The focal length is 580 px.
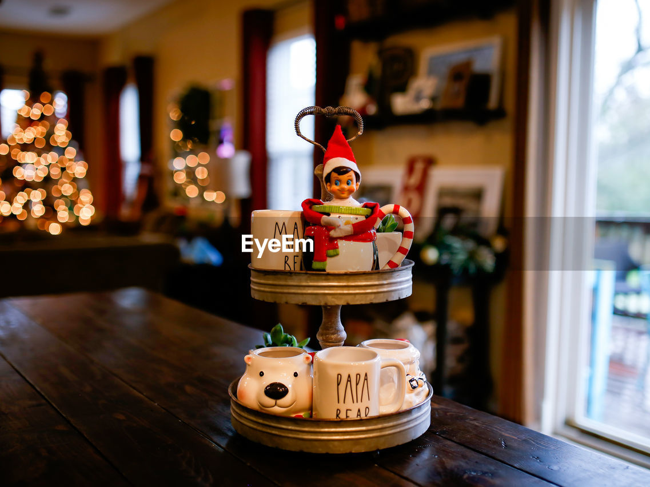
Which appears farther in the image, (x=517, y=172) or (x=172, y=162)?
(x=172, y=162)

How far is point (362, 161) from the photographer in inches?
150

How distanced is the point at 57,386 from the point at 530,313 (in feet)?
6.81

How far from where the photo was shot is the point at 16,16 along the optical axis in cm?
736

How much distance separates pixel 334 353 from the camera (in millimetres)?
891

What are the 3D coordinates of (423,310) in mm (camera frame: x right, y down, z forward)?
(554, 378, 3232)

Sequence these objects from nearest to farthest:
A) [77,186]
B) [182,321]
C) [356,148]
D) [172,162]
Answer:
[182,321] < [356,148] < [172,162] < [77,186]

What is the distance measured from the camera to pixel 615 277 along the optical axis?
2.81 m

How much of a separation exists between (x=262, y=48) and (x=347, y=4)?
4.30 feet

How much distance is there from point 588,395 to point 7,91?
327 inches

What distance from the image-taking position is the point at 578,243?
8.65ft

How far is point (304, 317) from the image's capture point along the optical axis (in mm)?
4237

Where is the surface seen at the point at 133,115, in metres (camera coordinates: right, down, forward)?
(-2.47, -1.65, 7.51)

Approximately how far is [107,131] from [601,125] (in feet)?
21.6

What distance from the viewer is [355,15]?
11.4ft

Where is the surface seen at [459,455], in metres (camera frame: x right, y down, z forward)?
(0.20, 0.31, 0.84)

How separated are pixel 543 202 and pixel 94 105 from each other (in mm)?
7740

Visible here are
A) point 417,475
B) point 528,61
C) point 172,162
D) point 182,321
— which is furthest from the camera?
point 172,162

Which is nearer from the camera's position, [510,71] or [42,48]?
[510,71]

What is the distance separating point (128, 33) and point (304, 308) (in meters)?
5.20

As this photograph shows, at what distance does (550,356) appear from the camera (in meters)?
2.68

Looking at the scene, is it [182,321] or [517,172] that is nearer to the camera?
[182,321]

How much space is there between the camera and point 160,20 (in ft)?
21.5
